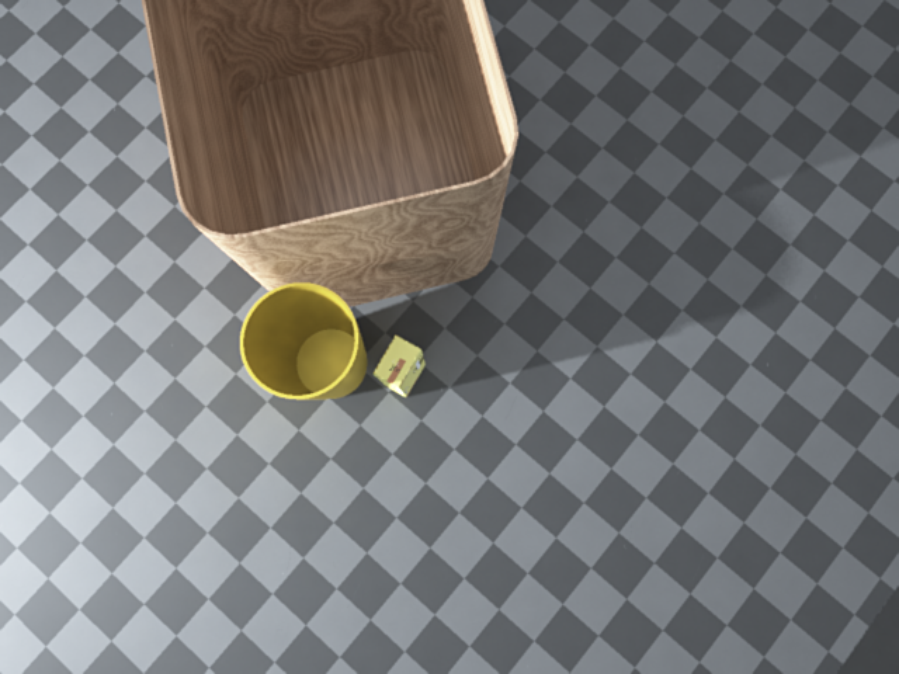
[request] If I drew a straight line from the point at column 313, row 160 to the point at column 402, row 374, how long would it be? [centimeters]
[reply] Around 21.6 centimetres.
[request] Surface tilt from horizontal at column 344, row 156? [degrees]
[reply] Around 0 deg.
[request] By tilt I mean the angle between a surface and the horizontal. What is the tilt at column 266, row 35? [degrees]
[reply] Around 90 deg.
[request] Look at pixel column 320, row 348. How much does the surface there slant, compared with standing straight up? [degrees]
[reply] Around 90 deg.
